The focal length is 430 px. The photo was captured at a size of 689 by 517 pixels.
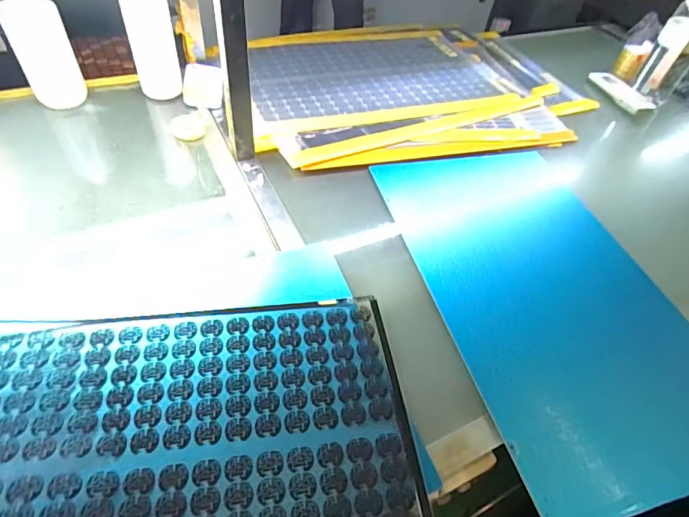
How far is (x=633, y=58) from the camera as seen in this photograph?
86.6cm

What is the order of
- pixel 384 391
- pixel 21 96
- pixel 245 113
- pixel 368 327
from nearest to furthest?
1. pixel 384 391
2. pixel 368 327
3. pixel 245 113
4. pixel 21 96

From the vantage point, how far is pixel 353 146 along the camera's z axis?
68.0 cm

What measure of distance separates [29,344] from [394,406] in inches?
14.21

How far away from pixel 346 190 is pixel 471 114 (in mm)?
302

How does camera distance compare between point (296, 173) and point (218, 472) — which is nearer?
point (218, 472)

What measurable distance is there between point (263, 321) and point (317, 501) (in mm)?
185

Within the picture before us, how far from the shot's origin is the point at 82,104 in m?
0.693

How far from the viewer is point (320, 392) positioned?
42.8 cm

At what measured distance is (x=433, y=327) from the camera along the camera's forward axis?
0.491 m

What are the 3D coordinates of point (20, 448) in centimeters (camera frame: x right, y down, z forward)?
(-26.8, 15.7, 35.7)

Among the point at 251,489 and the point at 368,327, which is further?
the point at 368,327

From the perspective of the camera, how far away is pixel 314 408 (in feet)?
1.369

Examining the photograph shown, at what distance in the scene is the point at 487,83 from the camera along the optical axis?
0.838 metres

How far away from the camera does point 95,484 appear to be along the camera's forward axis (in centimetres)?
35.1

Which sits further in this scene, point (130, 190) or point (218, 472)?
point (130, 190)

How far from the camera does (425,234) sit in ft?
1.938

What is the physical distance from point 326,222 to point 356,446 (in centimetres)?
29.0

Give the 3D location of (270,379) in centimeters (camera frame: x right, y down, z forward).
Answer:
(-7.4, 12.1, 43.2)

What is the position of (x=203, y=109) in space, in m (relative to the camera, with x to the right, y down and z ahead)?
(-0.234, -0.246, 0.713)

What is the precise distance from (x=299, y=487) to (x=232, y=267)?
261 millimetres

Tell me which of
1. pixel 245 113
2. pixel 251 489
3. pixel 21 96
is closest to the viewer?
pixel 251 489

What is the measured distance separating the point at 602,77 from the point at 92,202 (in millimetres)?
954
